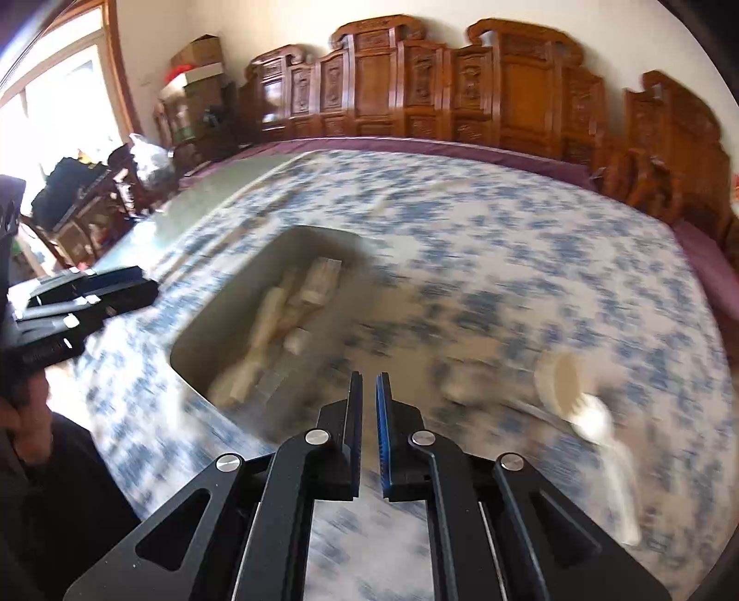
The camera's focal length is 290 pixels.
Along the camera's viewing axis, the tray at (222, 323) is 26 cm out.
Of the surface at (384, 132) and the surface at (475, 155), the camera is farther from the surface at (384, 132).
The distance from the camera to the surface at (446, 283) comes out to 30 cm.
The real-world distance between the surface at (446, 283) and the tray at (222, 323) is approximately 24 cm.
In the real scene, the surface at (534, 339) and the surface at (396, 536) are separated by 21 cm, point to point.
